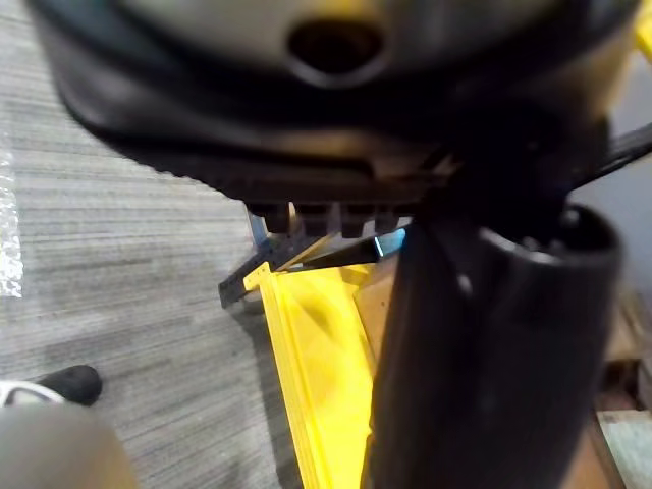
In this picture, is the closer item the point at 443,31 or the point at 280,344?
the point at 443,31

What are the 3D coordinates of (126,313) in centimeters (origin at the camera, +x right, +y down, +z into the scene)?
(-39.6, 9.8, 56.9)

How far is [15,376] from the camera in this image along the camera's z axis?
457 mm

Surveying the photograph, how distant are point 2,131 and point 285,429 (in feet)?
2.612

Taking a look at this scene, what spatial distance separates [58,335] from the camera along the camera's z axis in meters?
0.504

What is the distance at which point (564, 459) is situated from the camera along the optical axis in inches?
2.01

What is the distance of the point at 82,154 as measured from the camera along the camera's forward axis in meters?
0.607

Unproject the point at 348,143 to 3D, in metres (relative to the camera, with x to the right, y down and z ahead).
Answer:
(0.001, -0.018, 0.046)

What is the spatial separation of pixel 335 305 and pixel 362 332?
8.1 cm

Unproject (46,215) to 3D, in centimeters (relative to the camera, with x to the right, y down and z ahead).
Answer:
(-52.5, -8.1, 54.2)

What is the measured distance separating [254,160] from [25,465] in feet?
0.296

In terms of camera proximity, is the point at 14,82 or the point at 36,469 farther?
the point at 14,82

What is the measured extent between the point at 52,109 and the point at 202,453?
0.735m

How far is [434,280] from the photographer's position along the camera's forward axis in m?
0.054

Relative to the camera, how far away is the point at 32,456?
6.9 centimetres

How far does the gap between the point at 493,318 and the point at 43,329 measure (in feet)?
2.246

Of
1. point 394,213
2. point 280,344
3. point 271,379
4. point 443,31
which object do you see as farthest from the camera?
point 271,379

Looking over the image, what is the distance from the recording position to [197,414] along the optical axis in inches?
23.15

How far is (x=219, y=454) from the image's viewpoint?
59.0 cm

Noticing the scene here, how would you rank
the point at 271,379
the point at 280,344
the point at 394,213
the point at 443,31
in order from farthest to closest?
the point at 271,379, the point at 280,344, the point at 394,213, the point at 443,31

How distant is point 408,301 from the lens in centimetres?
6.0

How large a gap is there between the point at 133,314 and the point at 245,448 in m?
0.344

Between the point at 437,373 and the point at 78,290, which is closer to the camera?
the point at 437,373
